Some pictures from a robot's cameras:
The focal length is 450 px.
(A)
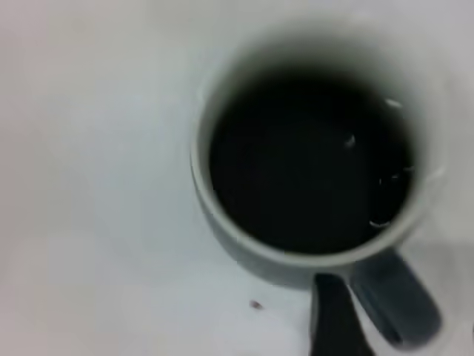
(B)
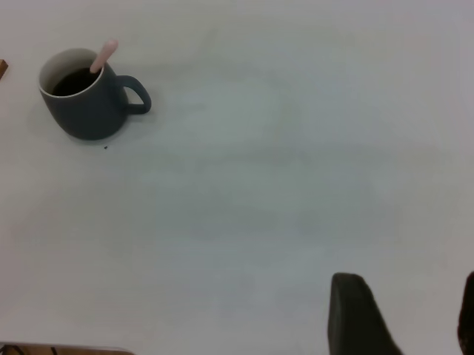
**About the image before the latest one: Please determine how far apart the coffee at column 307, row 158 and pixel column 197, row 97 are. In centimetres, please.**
~7.1 cm

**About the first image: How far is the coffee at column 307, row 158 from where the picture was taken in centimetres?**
Somewhere near 24.8 cm.

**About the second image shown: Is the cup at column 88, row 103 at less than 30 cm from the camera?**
no

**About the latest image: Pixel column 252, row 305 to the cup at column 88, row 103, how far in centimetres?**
Looks like 30.5 cm.

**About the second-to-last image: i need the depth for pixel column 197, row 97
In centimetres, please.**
About 25.7 cm from the camera.

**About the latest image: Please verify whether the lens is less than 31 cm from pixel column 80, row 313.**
no

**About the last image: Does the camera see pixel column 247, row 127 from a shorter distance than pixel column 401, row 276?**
no

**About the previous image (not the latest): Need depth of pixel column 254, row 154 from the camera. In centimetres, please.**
25.0 cm from the camera.

